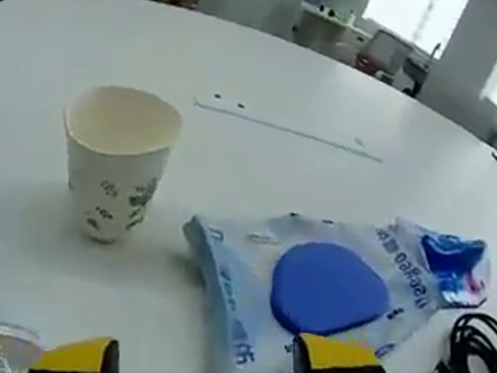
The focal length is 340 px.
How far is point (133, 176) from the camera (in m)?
0.17
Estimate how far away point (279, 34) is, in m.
1.51
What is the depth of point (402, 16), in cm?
305.0
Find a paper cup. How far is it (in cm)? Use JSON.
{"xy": [113, 161], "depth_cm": 15.5}
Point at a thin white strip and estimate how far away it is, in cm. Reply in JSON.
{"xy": [289, 126], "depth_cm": 42.9}
